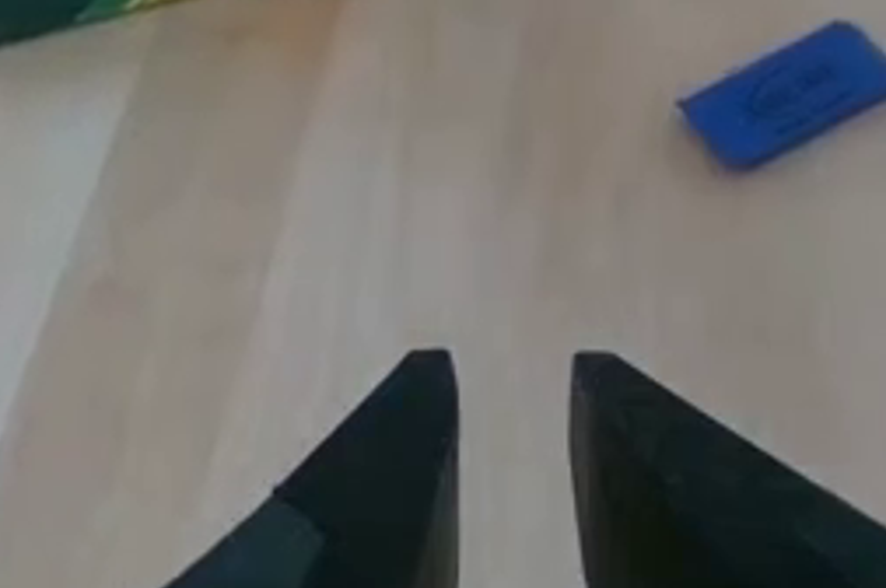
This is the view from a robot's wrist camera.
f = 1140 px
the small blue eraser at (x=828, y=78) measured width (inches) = 0.8
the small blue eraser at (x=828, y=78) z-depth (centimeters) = 25.0
